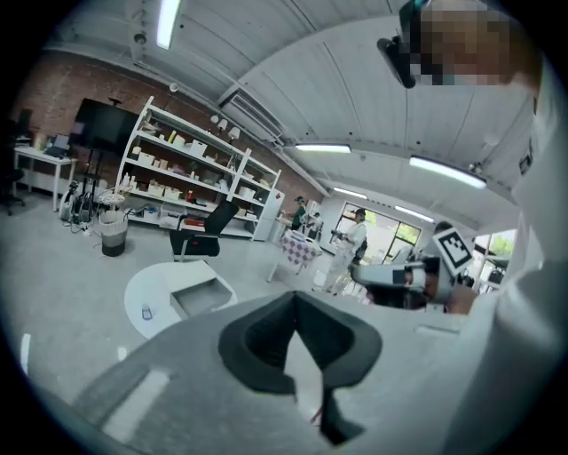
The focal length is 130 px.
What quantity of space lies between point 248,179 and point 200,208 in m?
1.177

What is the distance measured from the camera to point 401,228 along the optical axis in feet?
13.618

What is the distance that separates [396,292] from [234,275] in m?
2.000

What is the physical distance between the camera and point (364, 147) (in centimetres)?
204.6

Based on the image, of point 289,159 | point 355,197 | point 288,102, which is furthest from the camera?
point 355,197

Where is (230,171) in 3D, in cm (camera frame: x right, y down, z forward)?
(-111.9, -102.3, 240.4)

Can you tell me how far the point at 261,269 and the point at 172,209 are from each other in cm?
183.5

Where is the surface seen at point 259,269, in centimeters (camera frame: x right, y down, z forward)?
(-49.8, 80.3, 228.3)

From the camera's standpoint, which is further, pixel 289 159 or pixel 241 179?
pixel 289 159

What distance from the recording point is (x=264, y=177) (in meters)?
3.644

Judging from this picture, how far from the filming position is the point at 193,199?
7.409 feet

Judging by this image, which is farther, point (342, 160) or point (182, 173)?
point (342, 160)

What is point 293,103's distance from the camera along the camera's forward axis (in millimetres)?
1812

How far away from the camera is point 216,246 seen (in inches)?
54.77

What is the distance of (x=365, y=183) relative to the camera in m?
3.754

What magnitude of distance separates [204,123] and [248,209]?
2369 millimetres

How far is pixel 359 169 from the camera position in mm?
3175

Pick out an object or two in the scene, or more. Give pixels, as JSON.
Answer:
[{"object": "bin", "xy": [112, 235]}, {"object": "black chair", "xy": [203, 239]}, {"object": "brick wall", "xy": [53, 93]}]
